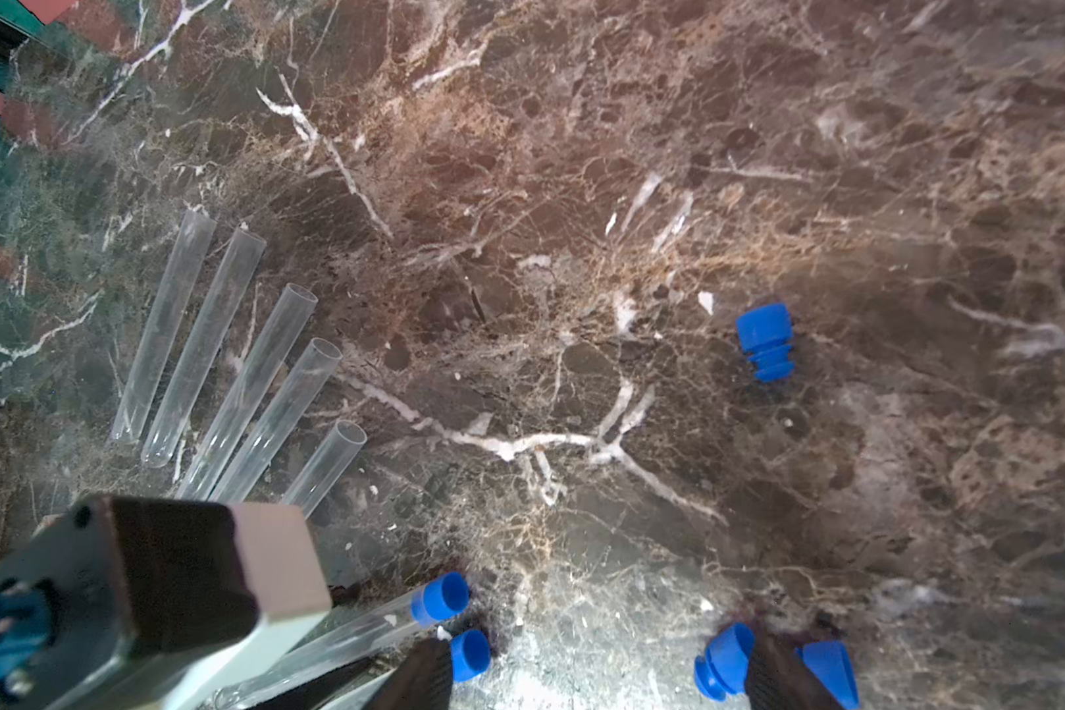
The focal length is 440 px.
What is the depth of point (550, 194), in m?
0.187
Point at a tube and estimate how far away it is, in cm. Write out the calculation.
Pixel: (245, 251)
Edge pixels: (148, 466), (252, 234)
Size in pixels = √((252 − 148)² + (466 − 234)²) = 254 px
Physical size ≈ 15.6 cm
Distance = focal length × physical size / size in pixels = 440 × 15.6 / 254 = 27.0 cm
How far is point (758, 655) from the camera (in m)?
0.087
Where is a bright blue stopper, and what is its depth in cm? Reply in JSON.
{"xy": [824, 656], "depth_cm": 12.1}
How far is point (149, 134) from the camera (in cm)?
33.0
